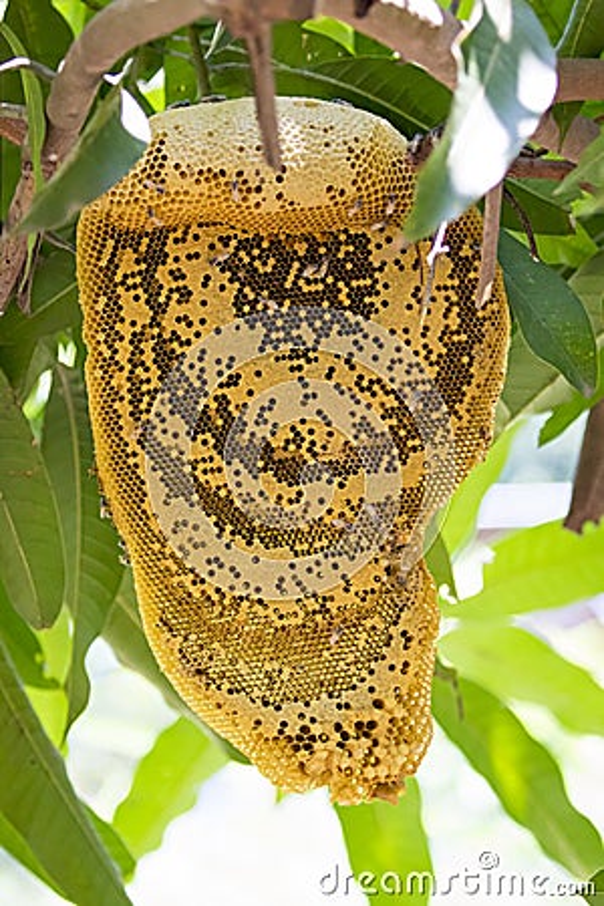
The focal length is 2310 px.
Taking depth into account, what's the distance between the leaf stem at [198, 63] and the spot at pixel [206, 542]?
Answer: 8.8 inches
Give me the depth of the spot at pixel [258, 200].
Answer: 30.9 inches
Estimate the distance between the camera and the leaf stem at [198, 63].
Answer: 36.4 inches
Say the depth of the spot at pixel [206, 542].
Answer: 31.6 inches
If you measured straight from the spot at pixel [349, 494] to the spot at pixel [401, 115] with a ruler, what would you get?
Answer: 8.0 inches
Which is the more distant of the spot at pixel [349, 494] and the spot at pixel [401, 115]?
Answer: The spot at pixel [401, 115]
